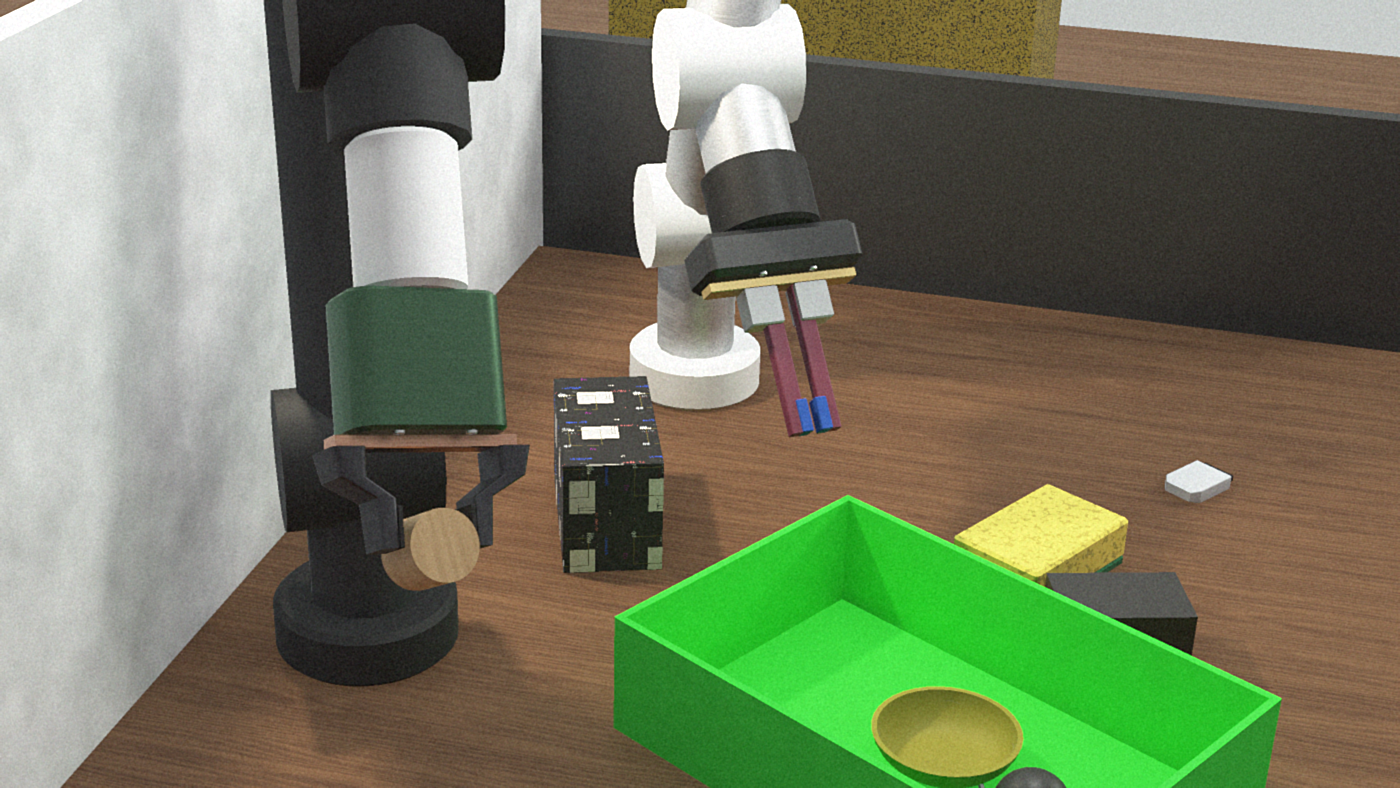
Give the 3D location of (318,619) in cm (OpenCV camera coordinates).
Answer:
(-22.3, 13.2, 117.8)

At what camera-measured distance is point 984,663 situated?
1.201 meters

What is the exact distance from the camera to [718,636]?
1186 millimetres

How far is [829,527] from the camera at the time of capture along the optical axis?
4.049 ft

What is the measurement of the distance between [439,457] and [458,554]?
0.284 m

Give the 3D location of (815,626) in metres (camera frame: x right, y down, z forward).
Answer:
(0.071, 0.144, 1.243)

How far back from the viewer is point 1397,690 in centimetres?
120.2

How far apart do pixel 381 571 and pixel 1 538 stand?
0.239 meters

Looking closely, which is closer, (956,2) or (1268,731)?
(1268,731)

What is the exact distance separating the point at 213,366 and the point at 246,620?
161 millimetres

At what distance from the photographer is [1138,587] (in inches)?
48.04

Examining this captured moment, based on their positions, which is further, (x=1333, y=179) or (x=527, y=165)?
(x=527, y=165)

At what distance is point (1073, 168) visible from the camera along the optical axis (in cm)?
166.5

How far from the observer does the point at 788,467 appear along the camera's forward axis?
143.2cm

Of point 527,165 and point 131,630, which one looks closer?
point 131,630

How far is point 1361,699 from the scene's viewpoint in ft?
3.913

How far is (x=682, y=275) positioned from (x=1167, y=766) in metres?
0.537
